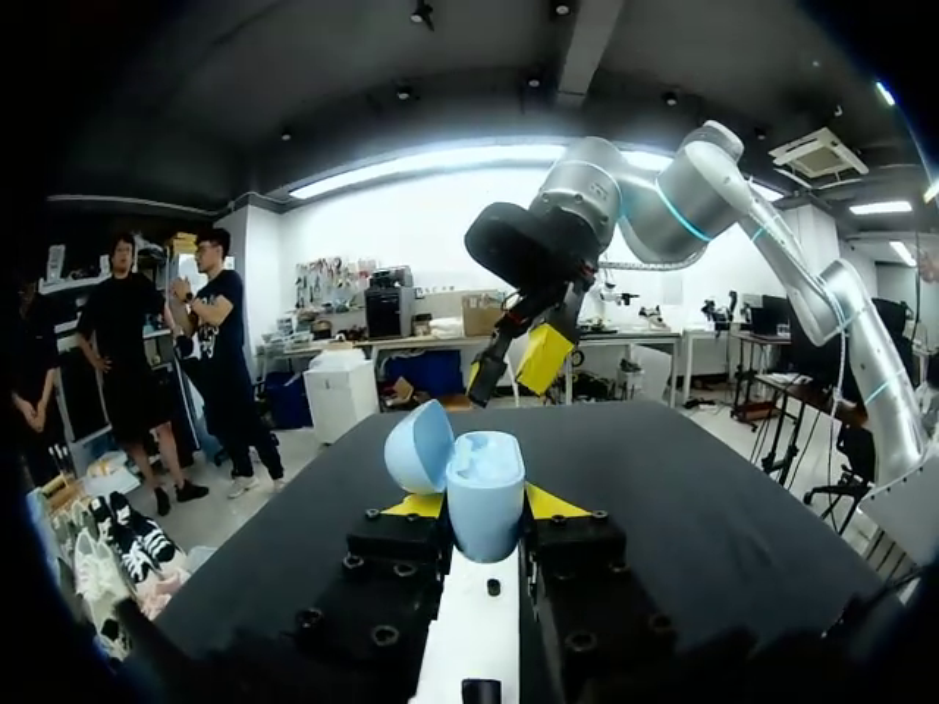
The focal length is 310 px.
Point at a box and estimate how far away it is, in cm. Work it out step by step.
Position in the image: (480, 307)
Opposite edges: (482, 294), (482, 335)
Size in pixels = 335 - 294 = 41 px
Actual size ≈ 32.5 cm
Depth = focal length × actual size / size in pixels = 310 × 32.5 / 41 = 245.7 cm
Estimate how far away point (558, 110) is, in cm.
215.0
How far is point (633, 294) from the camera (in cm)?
272.2
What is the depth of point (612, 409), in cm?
62.5
